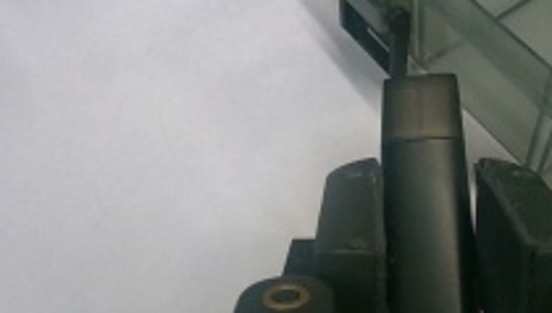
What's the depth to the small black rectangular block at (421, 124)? about 0.104 metres
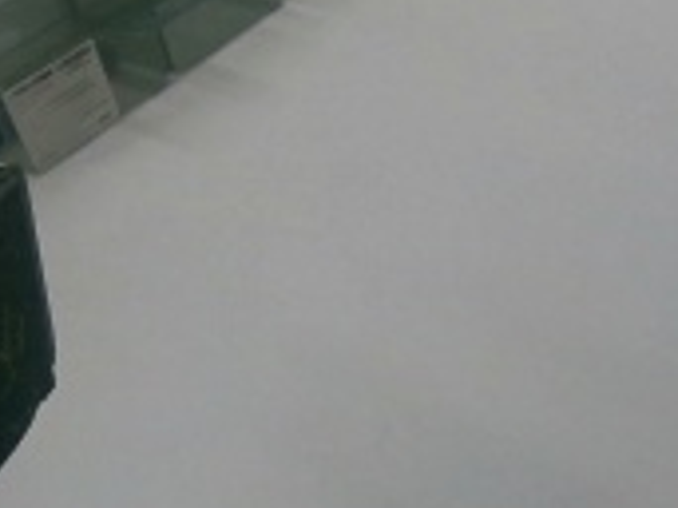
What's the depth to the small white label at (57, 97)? about 0.272 metres
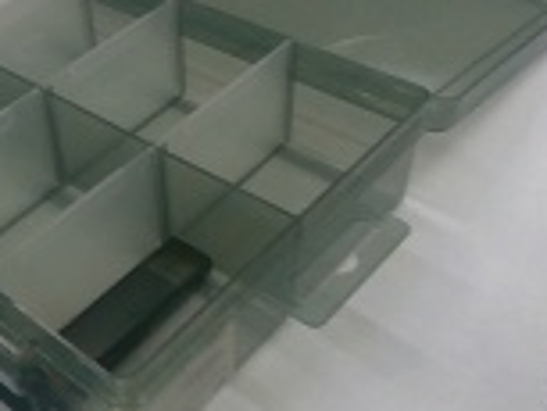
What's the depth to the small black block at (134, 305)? about 0.220 metres
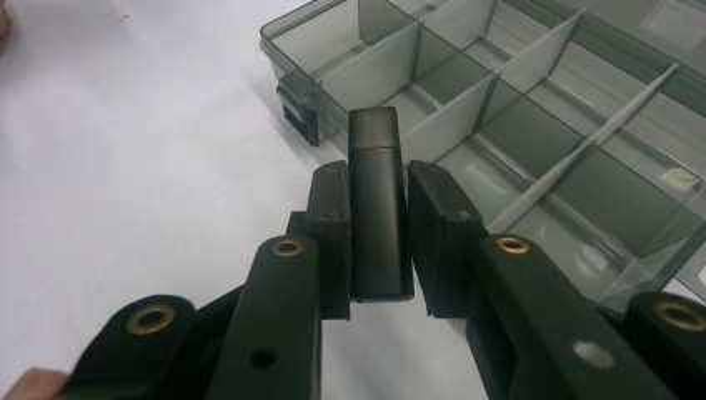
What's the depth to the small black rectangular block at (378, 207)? about 0.097 metres
